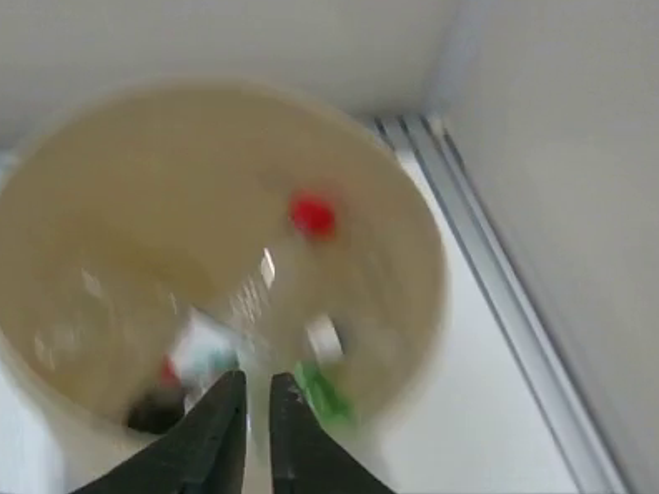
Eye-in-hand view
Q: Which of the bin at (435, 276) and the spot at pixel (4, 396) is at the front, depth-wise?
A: bin at (435, 276)
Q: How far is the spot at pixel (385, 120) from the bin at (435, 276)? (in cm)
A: 46.4
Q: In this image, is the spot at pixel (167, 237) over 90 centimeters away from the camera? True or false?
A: false
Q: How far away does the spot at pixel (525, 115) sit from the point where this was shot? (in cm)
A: 67.1
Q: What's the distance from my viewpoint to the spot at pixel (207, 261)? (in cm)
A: 47.9
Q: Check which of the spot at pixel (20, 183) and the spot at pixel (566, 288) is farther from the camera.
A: spot at pixel (566, 288)
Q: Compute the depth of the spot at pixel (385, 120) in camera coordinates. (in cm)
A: 78.5
